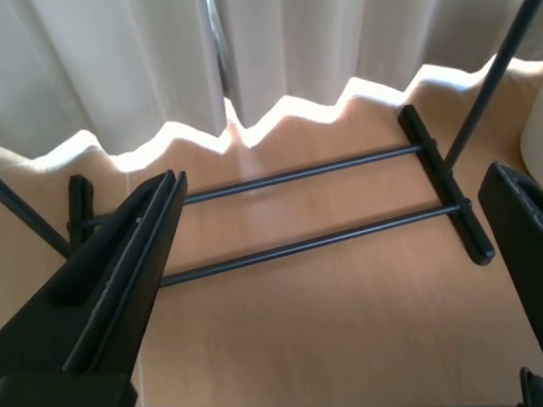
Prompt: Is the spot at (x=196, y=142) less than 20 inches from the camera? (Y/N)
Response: N

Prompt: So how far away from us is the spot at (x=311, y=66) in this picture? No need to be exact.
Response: 88 centimetres

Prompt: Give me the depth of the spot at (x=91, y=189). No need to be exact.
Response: 93 centimetres

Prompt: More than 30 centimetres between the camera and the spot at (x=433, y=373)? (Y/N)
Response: Y

